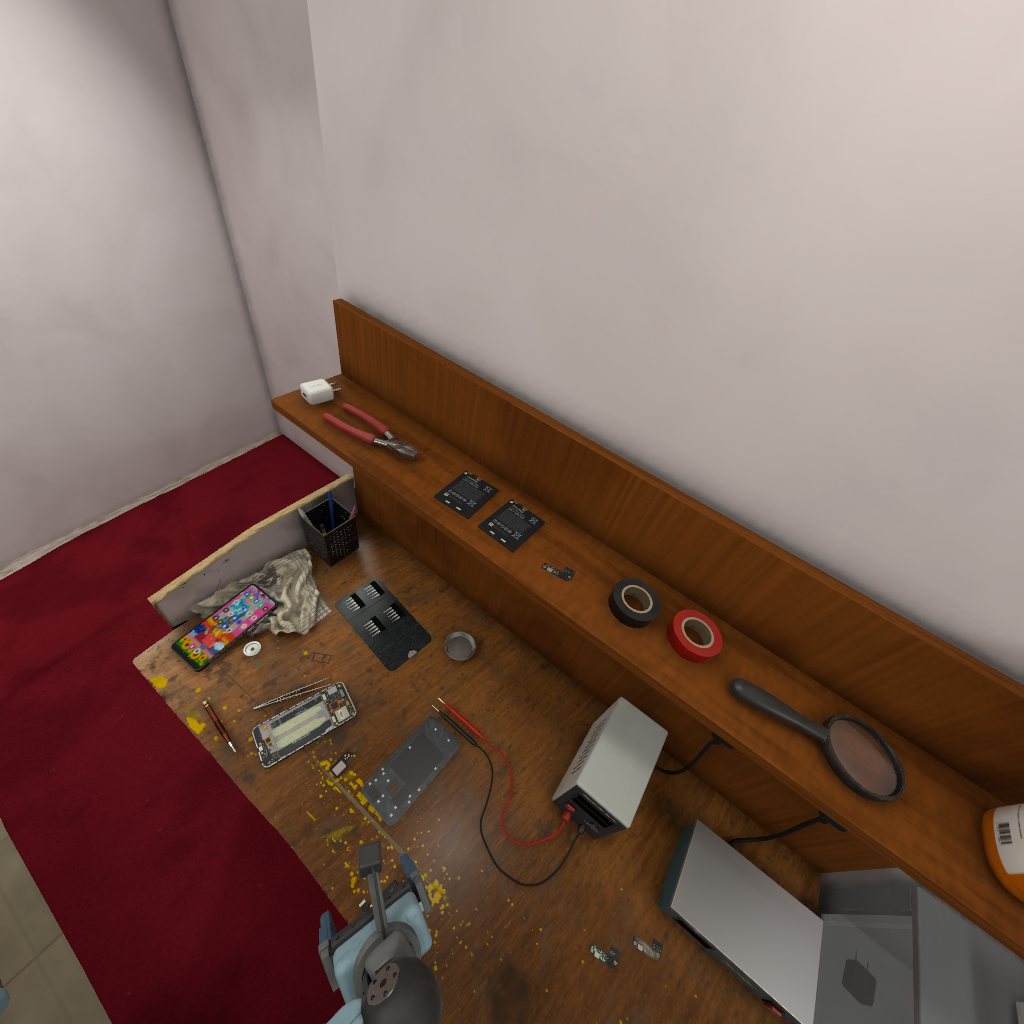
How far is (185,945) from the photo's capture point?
102.3 cm

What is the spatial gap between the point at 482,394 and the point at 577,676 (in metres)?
0.586

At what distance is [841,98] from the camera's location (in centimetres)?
29.5

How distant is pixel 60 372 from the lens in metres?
1.403

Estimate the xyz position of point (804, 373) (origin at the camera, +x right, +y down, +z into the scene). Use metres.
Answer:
(0.272, -0.129, 0.390)

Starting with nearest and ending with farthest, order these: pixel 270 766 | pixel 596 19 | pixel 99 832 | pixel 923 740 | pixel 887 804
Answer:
pixel 596 19 < pixel 887 804 < pixel 923 740 < pixel 270 766 < pixel 99 832

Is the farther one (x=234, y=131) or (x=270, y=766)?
(x=234, y=131)

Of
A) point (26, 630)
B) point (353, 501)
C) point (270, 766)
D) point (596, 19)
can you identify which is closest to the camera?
point (596, 19)

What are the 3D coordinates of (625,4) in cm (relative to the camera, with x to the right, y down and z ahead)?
(9.0, -40.3, 33.3)

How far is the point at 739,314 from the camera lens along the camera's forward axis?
1.299 ft

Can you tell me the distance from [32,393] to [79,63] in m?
0.944

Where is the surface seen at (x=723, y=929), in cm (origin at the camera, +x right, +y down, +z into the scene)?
(30.1, 59.5, 59.8)

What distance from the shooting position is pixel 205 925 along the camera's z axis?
1050 millimetres

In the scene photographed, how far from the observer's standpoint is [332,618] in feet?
2.828

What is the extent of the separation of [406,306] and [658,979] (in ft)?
3.422

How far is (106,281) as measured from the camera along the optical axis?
138.9 centimetres

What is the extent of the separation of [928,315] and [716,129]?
22.3cm

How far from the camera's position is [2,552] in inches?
59.46

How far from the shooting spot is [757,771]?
67.6 centimetres

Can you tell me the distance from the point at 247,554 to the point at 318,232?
1.094 metres

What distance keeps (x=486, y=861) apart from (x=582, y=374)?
28.83 inches

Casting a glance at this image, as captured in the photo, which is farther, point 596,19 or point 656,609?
point 656,609
